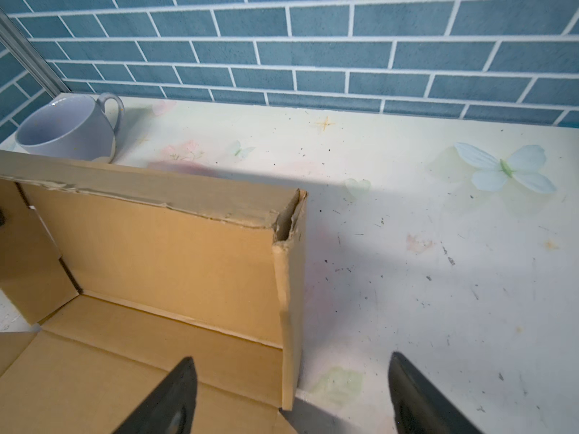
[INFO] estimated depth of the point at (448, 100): 39.6 cm
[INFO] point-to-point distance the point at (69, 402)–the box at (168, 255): 15.5 cm
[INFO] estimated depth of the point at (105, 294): 27.5 cm
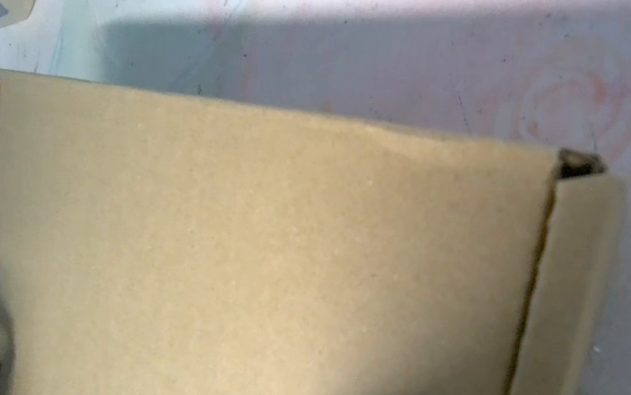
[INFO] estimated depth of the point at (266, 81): 19.0 cm
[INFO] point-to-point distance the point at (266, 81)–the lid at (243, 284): 10.1 cm
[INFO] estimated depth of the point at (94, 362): 17.5 cm
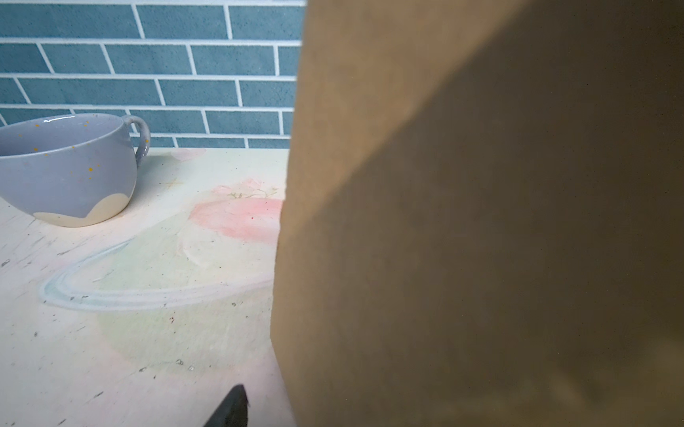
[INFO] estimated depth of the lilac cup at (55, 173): 20.6 cm
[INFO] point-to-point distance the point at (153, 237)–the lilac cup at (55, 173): 8.7 cm
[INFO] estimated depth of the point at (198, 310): 18.0 cm
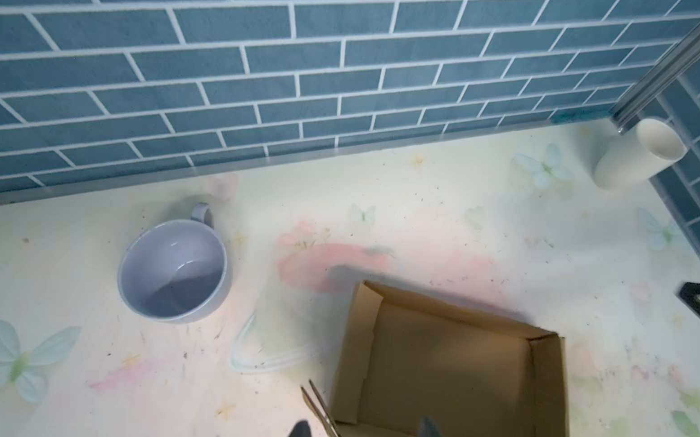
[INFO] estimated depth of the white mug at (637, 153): 50.3 cm
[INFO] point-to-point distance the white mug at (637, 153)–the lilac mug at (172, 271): 75.9 cm
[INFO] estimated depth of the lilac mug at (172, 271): 43.5 cm
